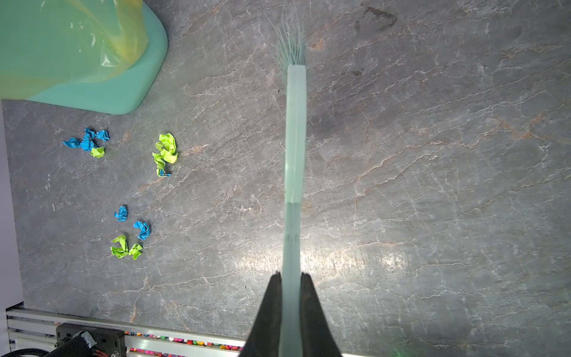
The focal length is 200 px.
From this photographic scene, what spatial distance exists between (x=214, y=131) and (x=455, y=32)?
34.1 centimetres

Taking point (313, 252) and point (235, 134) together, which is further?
point (235, 134)

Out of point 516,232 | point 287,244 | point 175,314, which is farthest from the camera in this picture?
point 175,314

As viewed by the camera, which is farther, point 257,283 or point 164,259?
point 164,259

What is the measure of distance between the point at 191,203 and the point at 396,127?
333 mm

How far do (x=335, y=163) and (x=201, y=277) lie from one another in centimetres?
28.9

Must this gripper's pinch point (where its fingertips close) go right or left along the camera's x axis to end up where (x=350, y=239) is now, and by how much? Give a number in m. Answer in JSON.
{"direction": "right", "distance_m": 0.085}

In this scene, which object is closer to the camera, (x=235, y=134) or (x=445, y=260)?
(x=445, y=260)

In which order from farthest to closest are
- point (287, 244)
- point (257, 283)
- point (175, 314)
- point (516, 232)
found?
point (175, 314)
point (257, 283)
point (516, 232)
point (287, 244)

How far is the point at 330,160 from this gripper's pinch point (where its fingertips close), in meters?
0.202

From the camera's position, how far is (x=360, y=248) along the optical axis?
0.268m

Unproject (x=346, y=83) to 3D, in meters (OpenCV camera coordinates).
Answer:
(0.076, -0.111, 0.268)

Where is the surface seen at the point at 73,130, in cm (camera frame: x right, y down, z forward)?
(-46.2, -8.2, 42.8)

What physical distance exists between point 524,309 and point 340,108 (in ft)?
0.982

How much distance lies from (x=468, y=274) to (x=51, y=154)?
795mm

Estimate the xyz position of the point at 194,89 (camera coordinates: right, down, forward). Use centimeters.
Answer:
(-16.0, -13.1, 33.7)

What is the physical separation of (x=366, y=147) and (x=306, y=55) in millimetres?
146

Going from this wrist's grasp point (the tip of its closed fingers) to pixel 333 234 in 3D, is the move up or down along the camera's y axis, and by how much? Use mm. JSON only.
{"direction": "down", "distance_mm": 31}

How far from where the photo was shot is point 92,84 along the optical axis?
0.282 metres

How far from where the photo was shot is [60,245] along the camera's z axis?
453 millimetres

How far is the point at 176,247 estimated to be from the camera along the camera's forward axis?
0.358 m

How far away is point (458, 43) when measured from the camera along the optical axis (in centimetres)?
23.2

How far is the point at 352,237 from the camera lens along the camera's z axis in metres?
0.271

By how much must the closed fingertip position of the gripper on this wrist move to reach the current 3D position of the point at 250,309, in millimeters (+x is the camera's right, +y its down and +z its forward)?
(-59, 154, 224)

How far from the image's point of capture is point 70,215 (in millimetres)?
440

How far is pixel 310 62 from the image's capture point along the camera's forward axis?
28.0 centimetres

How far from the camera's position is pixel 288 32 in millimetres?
288
